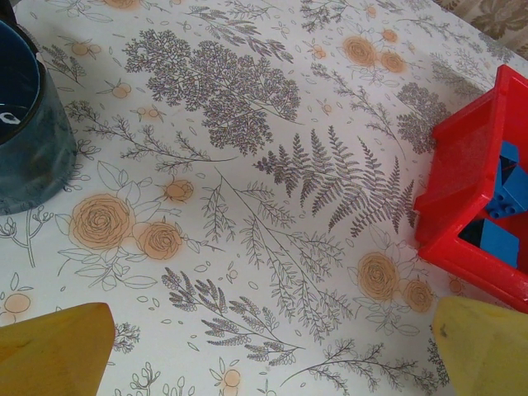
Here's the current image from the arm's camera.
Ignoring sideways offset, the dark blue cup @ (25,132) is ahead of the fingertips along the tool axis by 0.076 metres.
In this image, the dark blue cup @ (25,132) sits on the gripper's left.
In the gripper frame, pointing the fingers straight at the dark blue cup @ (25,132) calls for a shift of 0.114 metres to the left and 0.035 metres up.
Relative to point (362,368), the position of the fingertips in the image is higher.
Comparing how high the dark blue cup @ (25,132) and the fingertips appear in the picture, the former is higher.
